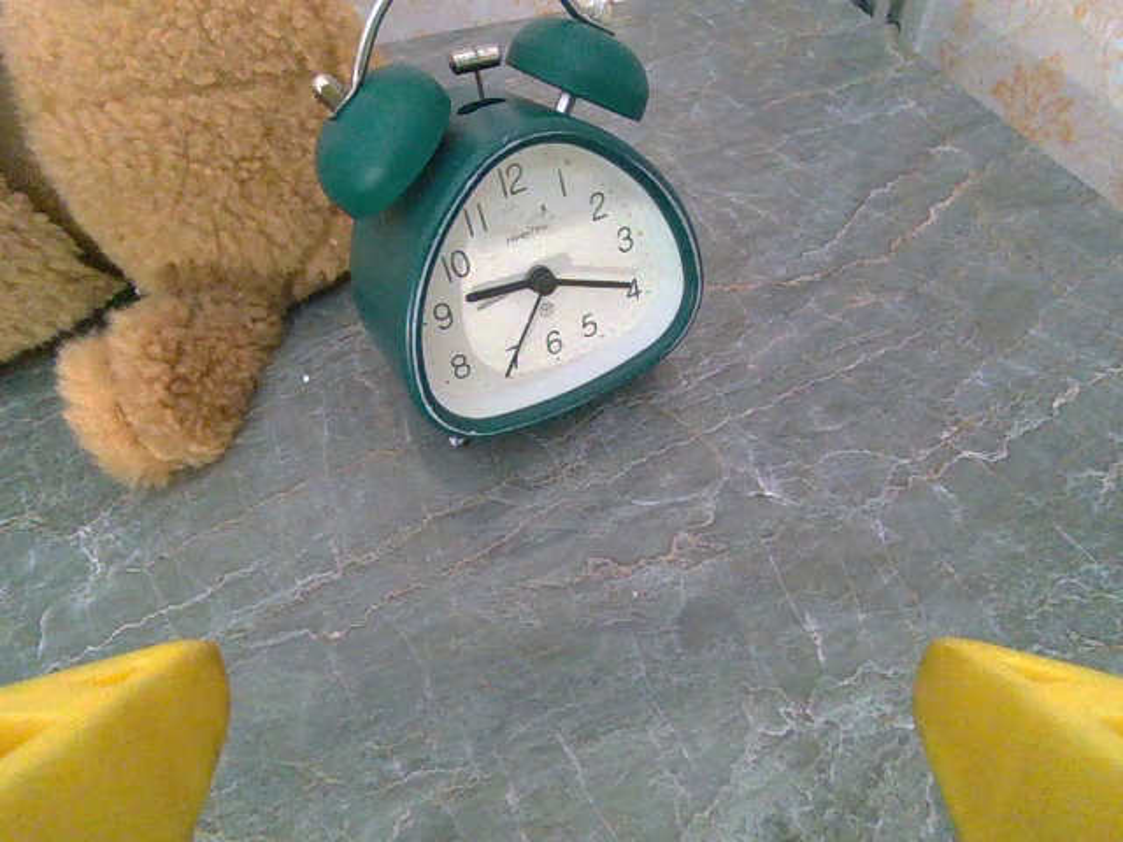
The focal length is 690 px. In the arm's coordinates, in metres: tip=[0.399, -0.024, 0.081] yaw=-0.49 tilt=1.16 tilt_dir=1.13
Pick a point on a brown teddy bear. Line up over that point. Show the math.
Brown teddy bear: at (158, 193)
Where the gripper would land: (601, 783)
Offset right in the picture ≈ -0.120 m
Offset up in the picture ≈ 0.141 m
Picture right, in the arm's axes = (cos(yaw), sin(yaw)) = (cos(-0.49), sin(-0.49)) = (0.882, -0.471)
Picture up, in the arm's axes = (-sin(yaw), cos(yaw)) = (0.471, 0.882)
Move = offset right * picture right + offset up * picture up = -0.120 * (0.882, -0.471) + 0.141 * (0.471, 0.882) = (-0.039, 0.181) m
Goal = tip + move = (0.399, -0.024) + (-0.039, 0.181) = (0.360, 0.157) m
Distance to move = sqrt((-0.039)^2 + 0.181^2) = 0.185 m
Lined up before the move (within 0.02 m)? 0.185 >= 0.02, so no
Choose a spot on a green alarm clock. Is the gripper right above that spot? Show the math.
Green alarm clock: at (527, 264)
Where the gripper would land: (601, 783)
Offset right in the picture ≈ -0.012 m
Offset up in the picture ≈ 0.103 m
Picture right, in the arm's axes = (cos(yaw), sin(yaw)) = (cos(-0.49), sin(-0.49)) = (0.882, -0.471)
Picture up, in the arm's axes = (-sin(yaw), cos(yaw)) = (0.471, 0.882)
Move = offset right * picture right + offset up * picture up = -0.012 * (0.882, -0.471) + 0.103 * (0.471, 0.882) = (0.038, 0.096) m
Goal = tip + move = (0.399, -0.024) + (0.038, 0.096) = (0.437, 0.072) m
Distance to move = sqrt(0.038^2 + 0.096^2) = 0.103 m
Lined up (within 0.02 m)? 0.103 >= 0.02, so no
